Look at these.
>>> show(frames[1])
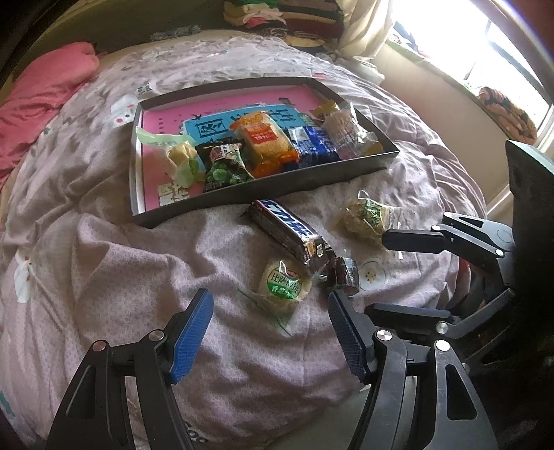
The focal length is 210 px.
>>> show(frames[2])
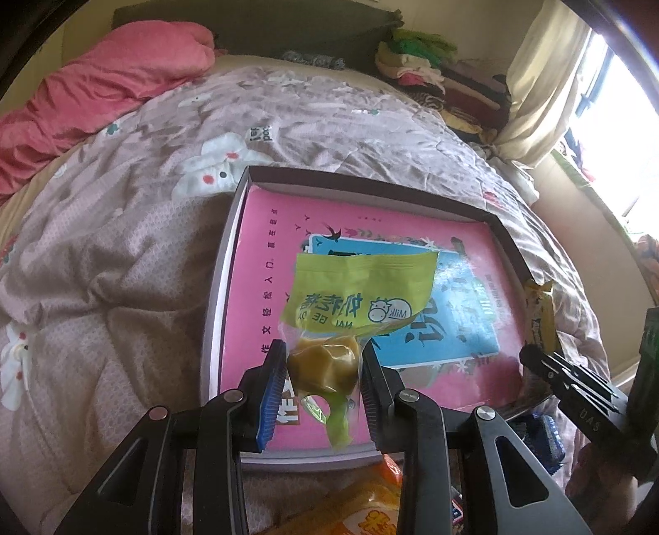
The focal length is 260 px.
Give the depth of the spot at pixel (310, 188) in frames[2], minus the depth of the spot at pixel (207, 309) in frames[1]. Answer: 13.3 cm
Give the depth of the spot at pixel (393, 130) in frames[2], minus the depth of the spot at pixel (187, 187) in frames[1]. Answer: 32.0 cm
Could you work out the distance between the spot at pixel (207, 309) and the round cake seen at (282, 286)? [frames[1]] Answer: 5.5 cm
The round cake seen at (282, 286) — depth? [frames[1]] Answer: 14.2 cm
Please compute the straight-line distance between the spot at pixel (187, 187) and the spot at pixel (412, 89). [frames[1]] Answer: 184.4 cm
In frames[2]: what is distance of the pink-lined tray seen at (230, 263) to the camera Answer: 17.3 cm
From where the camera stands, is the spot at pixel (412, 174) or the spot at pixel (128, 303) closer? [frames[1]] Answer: the spot at pixel (128, 303)
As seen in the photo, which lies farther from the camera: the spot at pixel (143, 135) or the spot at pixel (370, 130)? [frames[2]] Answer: the spot at pixel (370, 130)
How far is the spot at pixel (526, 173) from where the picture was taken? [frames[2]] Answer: 107.9 cm
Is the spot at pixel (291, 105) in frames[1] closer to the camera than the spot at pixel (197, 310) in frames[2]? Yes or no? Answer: no
